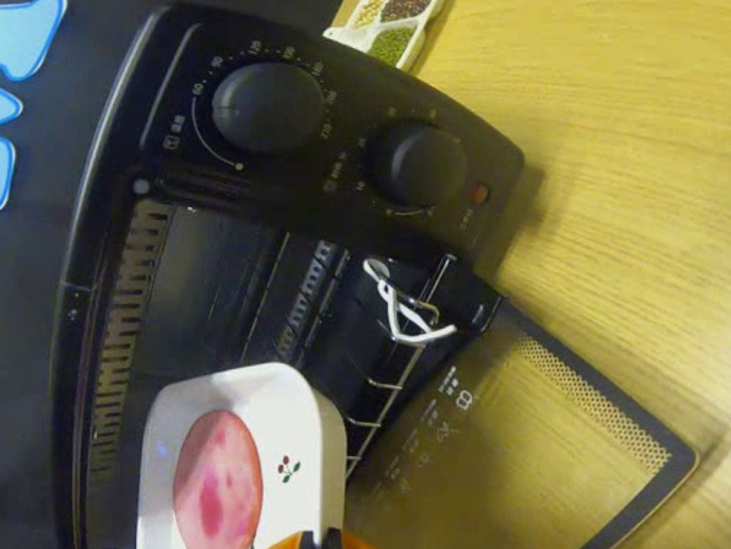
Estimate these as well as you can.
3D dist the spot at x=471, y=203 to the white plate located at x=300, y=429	0.125 meters
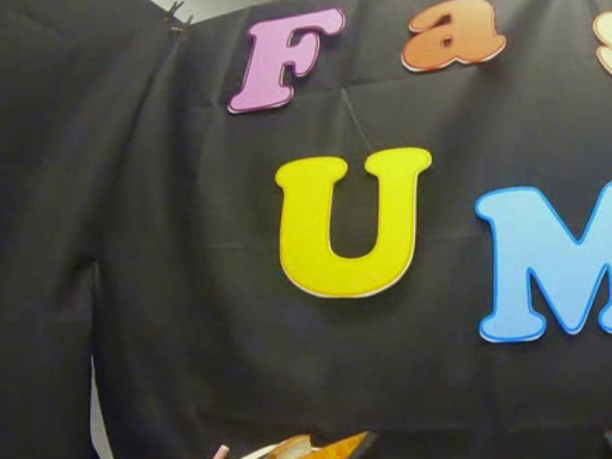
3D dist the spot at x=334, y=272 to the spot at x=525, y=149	0.448 meters
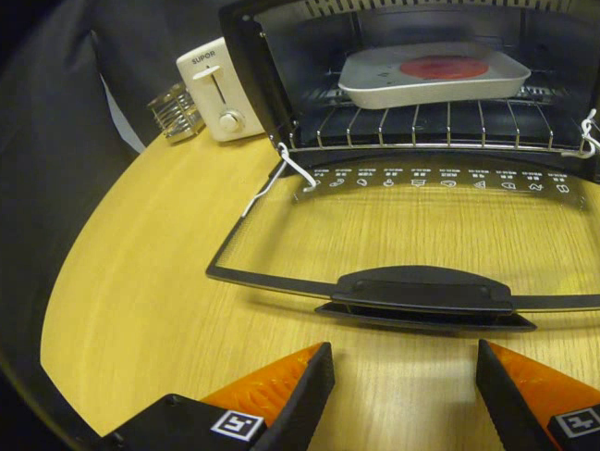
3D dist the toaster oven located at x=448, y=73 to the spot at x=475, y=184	0.105 meters
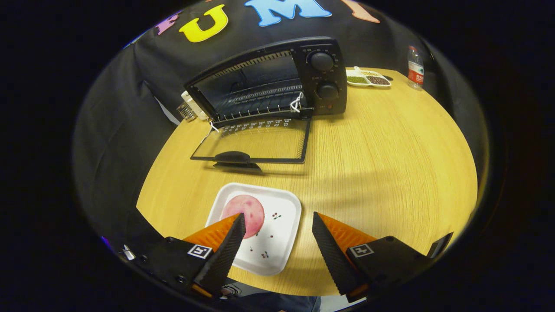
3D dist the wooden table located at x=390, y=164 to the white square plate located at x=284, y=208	0.179 meters
